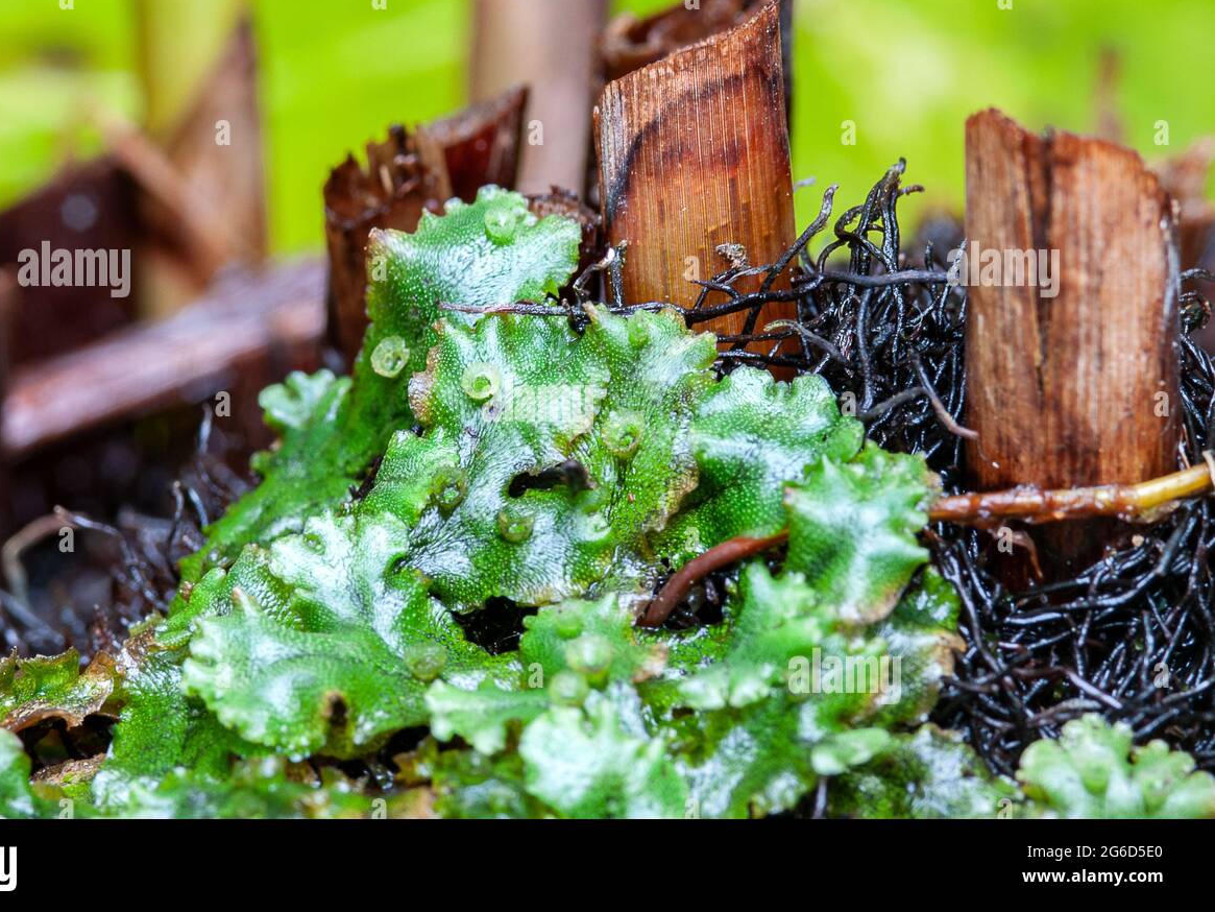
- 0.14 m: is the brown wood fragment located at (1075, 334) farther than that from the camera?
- Nope.
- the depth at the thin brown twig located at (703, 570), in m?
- ~0.109 m.
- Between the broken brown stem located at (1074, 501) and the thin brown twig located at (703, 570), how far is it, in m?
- ~0.024 m.
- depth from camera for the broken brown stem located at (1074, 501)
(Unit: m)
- ~0.108 m.
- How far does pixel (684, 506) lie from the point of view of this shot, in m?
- ~0.113 m.
